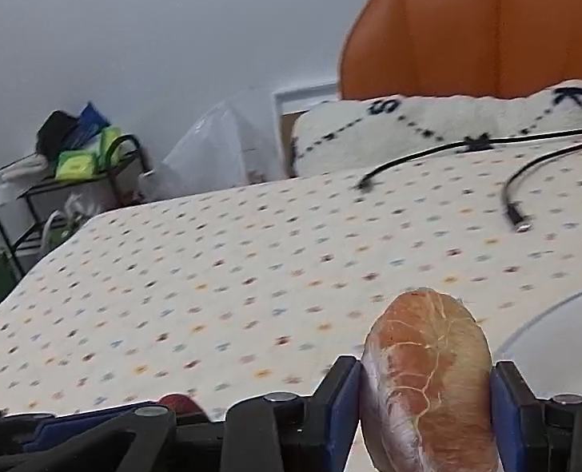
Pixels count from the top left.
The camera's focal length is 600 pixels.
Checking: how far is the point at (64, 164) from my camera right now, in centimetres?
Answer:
186 centimetres or so.
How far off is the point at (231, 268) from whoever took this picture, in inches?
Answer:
Maybe 17 inches.
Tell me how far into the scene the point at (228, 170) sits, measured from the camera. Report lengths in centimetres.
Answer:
Close to 168 centimetres.
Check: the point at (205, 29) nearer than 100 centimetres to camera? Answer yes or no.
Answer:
No.
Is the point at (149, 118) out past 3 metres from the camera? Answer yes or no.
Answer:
No.
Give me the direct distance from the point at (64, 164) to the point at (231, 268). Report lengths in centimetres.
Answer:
Close to 160 centimetres.
